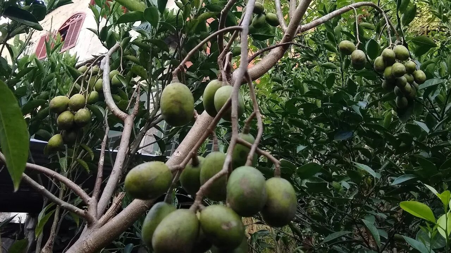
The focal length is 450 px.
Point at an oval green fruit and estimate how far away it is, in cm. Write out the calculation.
Pixel: (279, 202)
Endpoints: (278, 226), (280, 177)
Span in pixels = √((280 − 278)² + (226 − 177)²) = 49 px
Actual span ≈ 6.7 cm
Depth = focal length × actual span / span in pixels = 450 × 6.7 / 49 = 61.5 cm
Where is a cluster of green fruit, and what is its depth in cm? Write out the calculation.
Pixel: (391, 70)
Endpoints: (341, 41), (418, 87)
Span in pixels = √((418 − 341)² + (87 − 41)²) = 90 px
Actual span ≈ 22.1 cm
Depth = focal length × actual span / span in pixels = 450 × 22.1 / 90 = 110.5 cm
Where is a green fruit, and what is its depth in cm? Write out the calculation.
Pixel: (246, 190)
Endpoints: (246, 166), (246, 216)
Span in pixels = 216 − 166 = 50 px
Actual span ≈ 6.6 cm
Depth = focal length × actual span / span in pixels = 450 × 6.6 / 50 = 59.4 cm
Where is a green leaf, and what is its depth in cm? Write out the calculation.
Pixel: (418, 210)
Endpoints: (400, 202), (434, 217)
Span in pixels = √((434 − 400)² + (217 − 202)²) = 37 px
Actual span ≈ 6.9 cm
Depth = focal length × actual span / span in pixels = 450 × 6.9 / 37 = 83.9 cm
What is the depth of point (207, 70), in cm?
134.6
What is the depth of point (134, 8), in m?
1.292
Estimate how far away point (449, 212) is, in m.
0.855
